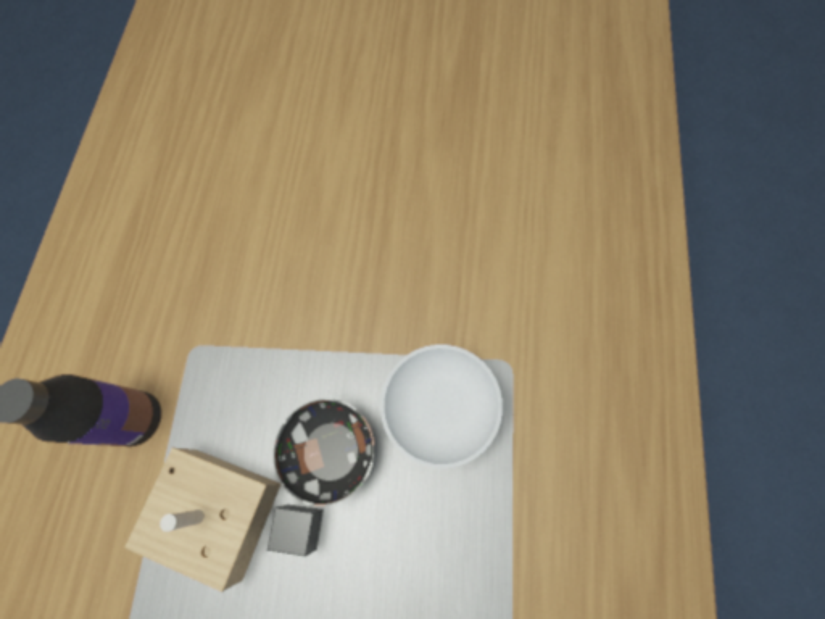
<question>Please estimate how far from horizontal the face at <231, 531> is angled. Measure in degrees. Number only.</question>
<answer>0</answer>
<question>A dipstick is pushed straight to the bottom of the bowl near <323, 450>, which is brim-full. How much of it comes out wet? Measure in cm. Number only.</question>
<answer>2.5</answer>
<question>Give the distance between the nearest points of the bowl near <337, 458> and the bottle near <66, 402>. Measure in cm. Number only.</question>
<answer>12.3</answer>
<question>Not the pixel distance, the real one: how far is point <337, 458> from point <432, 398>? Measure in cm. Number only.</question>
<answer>9.7</answer>
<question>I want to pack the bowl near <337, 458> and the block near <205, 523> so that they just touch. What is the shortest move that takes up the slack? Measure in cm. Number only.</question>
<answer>0.8</answer>
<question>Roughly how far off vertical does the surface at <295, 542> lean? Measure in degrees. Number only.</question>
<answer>90</answer>
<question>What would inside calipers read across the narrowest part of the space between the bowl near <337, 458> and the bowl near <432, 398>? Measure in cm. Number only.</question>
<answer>1.1</answer>
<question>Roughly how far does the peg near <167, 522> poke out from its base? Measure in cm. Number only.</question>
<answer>4.0</answer>
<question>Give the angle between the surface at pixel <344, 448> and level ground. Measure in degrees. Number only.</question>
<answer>0</answer>
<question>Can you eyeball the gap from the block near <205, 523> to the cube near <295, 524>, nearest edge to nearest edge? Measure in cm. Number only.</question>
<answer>1.2</answer>
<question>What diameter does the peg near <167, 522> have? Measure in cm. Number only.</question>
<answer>1.1</answer>
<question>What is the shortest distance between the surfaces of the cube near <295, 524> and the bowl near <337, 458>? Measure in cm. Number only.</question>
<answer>0.5</answer>
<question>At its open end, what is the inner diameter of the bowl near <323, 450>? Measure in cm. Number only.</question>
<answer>8.2</answer>
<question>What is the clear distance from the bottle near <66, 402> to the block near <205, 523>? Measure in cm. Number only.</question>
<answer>4.2</answer>
